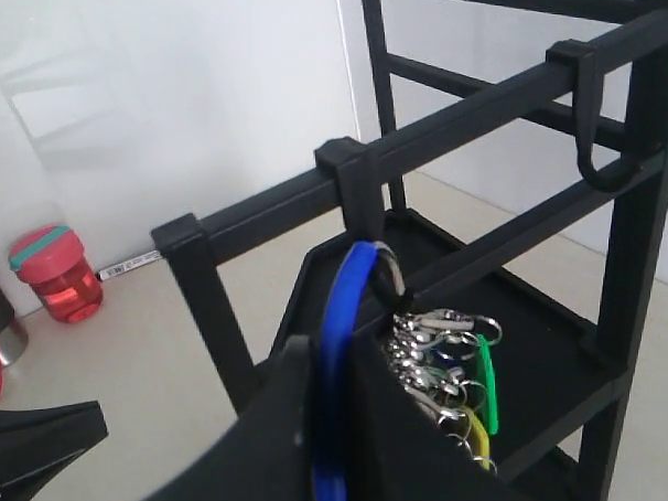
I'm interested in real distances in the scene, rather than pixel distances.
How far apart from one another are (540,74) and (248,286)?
58.8 centimetres

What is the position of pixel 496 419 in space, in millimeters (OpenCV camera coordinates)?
(88, 92, 301)

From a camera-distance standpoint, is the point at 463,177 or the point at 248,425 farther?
the point at 463,177

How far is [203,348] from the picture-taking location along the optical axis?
2.192 ft

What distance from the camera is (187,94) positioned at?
2.469 feet

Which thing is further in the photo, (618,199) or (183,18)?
(183,18)

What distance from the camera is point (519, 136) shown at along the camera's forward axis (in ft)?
2.202

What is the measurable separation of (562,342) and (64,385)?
573 mm

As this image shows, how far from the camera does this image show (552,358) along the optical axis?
34.0 cm

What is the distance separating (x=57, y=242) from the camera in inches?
26.81

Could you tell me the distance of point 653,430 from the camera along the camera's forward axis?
0.485m

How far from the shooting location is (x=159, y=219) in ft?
2.676

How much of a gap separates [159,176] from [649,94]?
673mm

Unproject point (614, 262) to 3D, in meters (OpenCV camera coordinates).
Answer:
(0.152, 0.006, 0.298)

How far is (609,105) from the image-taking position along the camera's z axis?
0.546 m

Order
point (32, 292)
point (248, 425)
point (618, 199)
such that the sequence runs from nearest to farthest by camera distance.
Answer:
point (248, 425) < point (618, 199) < point (32, 292)

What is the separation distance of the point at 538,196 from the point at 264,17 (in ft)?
1.481

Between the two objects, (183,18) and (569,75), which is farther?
(183,18)

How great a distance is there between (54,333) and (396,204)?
1.711 feet

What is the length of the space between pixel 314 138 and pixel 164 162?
0.253 meters

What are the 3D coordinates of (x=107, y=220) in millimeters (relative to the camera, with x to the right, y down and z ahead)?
(-321, -43, 773)

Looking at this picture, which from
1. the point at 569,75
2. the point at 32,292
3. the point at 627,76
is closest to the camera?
the point at 569,75

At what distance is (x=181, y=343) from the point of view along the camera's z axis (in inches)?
26.89
